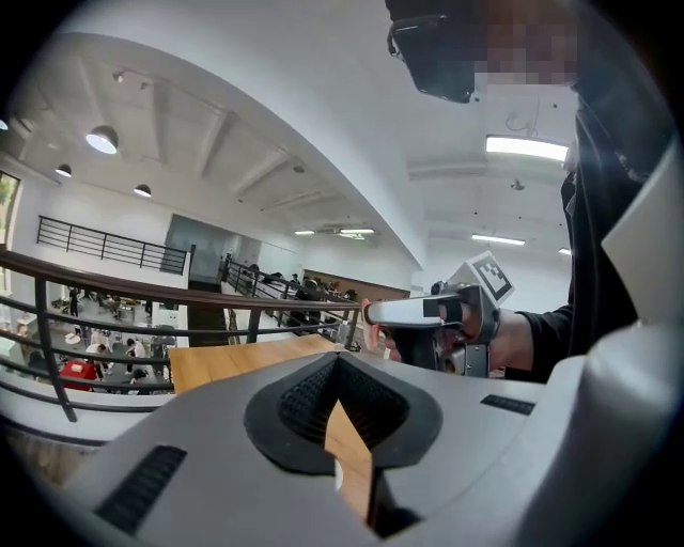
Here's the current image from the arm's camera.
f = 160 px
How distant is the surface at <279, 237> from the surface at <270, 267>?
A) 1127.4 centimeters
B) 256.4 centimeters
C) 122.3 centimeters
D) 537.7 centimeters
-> C)
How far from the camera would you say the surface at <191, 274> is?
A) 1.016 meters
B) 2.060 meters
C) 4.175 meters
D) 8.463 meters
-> C)
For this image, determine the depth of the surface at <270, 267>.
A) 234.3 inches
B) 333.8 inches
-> A)
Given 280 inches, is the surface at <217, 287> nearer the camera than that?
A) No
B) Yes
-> B)
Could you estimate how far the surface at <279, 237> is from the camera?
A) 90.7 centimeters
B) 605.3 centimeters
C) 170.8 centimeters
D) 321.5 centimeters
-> B)
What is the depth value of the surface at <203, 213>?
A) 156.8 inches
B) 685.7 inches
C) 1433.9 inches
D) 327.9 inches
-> A)
